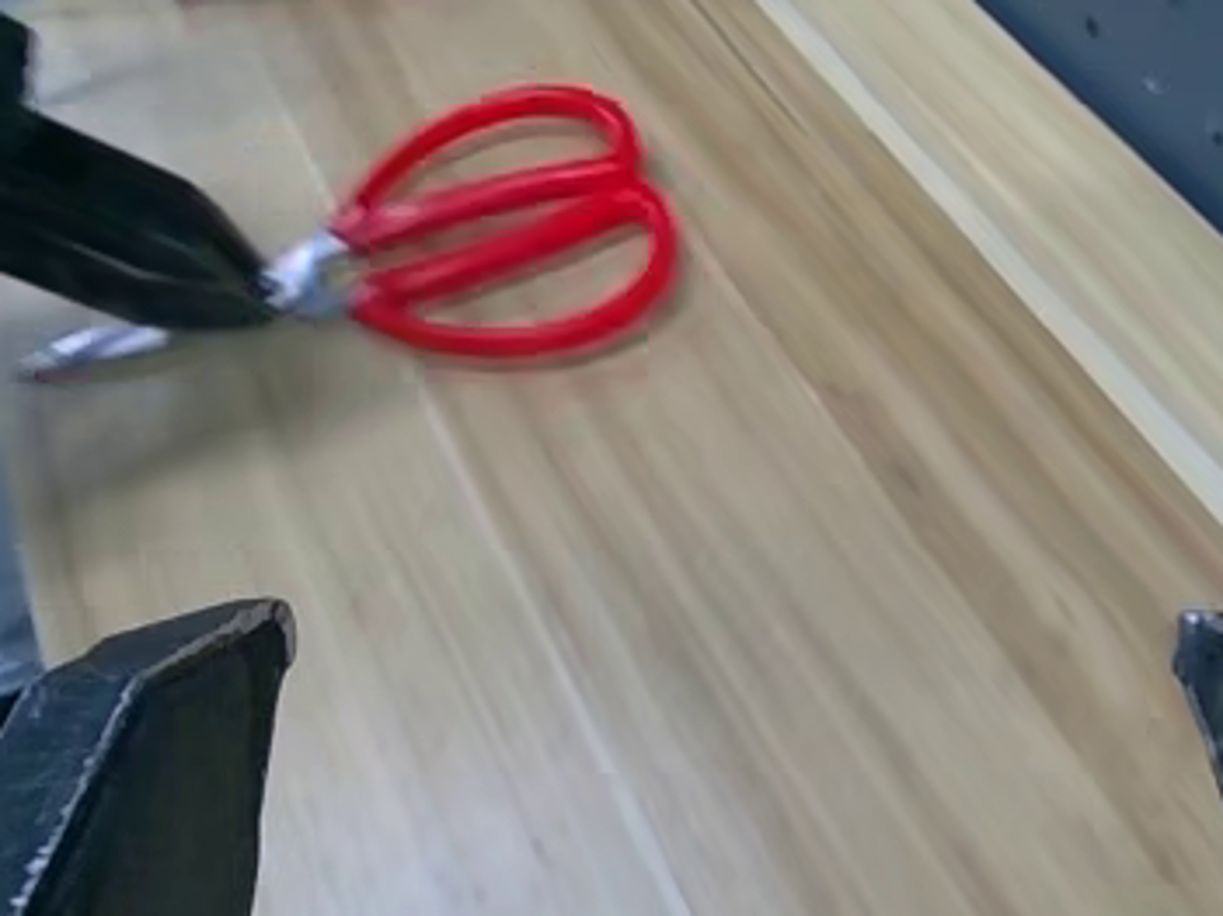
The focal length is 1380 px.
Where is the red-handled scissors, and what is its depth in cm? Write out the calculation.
Pixel: (395, 252)
Edges: (313, 316), (645, 179)
Size in the image = √((645 - 313)² + (316 - 179)²) = 359 px
Physical size ≈ 9.1 cm
Depth = focal length · physical size / size in the image = 1380 · 9.1 / 359 = 35.0 cm
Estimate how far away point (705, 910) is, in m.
0.257
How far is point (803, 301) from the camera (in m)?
0.336
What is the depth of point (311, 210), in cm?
37.2
